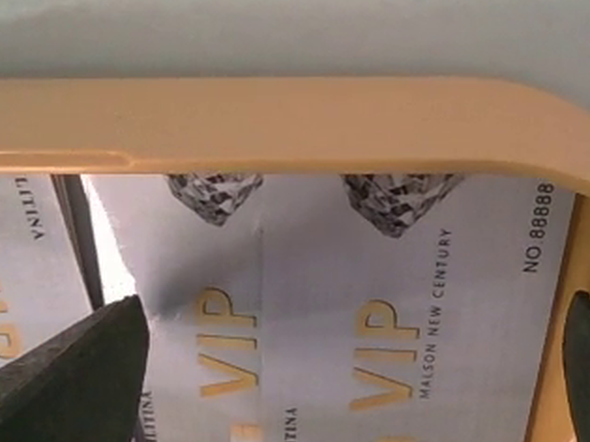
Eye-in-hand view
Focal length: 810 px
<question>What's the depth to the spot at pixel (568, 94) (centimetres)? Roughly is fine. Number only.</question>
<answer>14</answer>
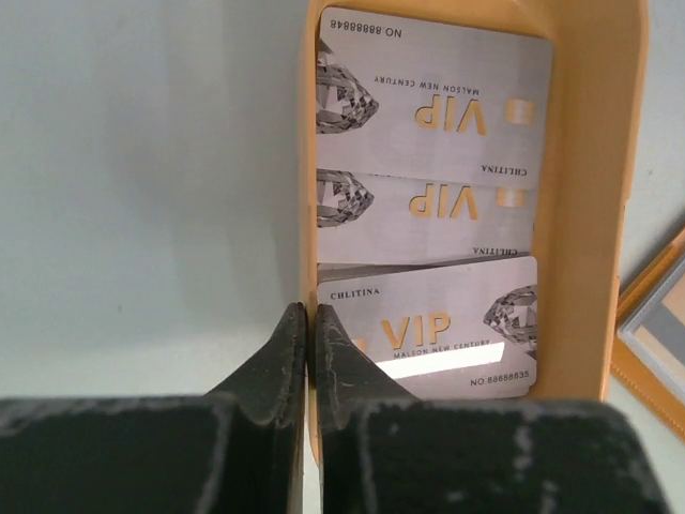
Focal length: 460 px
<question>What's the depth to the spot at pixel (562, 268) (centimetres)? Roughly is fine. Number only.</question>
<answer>18</answer>
